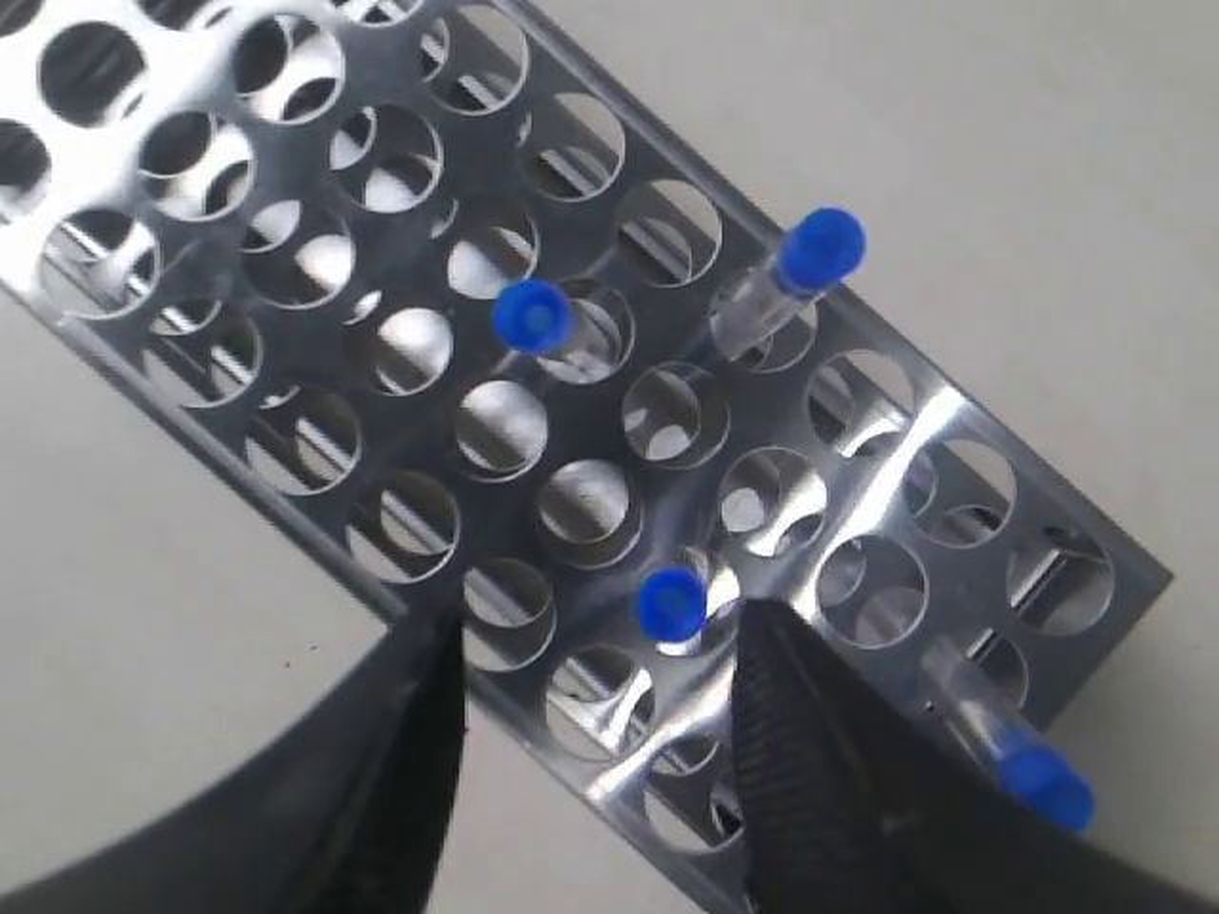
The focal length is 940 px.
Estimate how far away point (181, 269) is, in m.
0.185
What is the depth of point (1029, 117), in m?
0.284
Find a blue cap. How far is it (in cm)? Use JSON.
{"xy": [536, 315], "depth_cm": 15.3}
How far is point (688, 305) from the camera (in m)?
0.188
